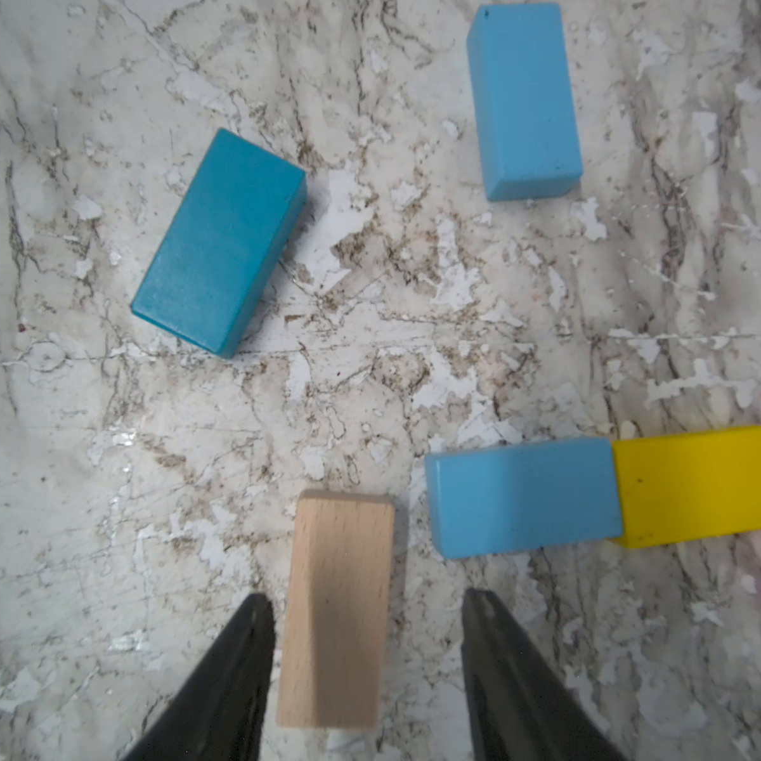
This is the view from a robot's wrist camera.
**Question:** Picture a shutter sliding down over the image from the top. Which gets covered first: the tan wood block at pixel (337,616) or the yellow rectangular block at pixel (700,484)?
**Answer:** the yellow rectangular block

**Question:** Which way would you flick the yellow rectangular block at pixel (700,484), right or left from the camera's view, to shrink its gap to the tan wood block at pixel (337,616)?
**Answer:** left

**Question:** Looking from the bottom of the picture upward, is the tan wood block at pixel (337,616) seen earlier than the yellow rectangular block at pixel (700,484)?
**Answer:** yes

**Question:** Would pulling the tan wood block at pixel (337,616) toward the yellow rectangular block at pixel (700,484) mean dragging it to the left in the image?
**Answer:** no

